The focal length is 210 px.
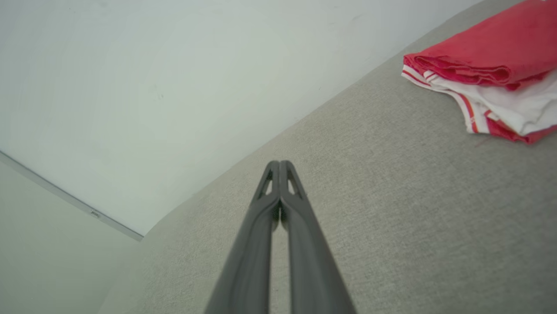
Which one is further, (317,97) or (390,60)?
(317,97)

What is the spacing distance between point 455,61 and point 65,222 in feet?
4.458

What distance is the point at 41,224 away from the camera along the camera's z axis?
2.832 ft

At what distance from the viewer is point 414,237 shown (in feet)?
0.532

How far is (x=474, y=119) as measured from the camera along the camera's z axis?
18.4 cm

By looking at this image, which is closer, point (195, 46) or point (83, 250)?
point (195, 46)

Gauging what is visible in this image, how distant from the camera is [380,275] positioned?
0.162m

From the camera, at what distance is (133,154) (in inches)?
30.30

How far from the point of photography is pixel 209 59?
1.886 feet

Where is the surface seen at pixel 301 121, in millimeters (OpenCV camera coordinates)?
(53, -69, 458)

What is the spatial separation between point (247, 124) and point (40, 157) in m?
0.877

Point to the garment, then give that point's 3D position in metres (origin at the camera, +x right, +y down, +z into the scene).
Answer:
(487, 66), at (0.180, -0.074, 0.172)

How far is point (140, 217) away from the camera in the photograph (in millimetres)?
982

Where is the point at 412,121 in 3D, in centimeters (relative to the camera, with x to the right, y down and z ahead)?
(15.5, -3.6, 23.9)

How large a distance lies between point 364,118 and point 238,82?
1.346 ft

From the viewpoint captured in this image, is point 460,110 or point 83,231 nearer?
point 460,110

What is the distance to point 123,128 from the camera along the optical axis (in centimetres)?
71.2

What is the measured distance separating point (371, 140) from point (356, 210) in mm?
98
